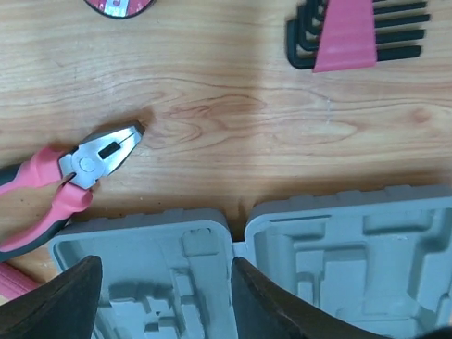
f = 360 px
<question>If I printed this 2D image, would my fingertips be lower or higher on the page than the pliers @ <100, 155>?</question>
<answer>lower</answer>
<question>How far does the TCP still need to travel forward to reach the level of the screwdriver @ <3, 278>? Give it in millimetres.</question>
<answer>63 mm</answer>
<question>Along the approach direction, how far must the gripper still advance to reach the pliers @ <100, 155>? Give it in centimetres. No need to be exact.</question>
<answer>8 cm</answer>
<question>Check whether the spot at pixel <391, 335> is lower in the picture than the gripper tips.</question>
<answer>yes</answer>
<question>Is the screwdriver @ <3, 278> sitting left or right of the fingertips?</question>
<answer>left</answer>
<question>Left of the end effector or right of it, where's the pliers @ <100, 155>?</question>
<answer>left</answer>
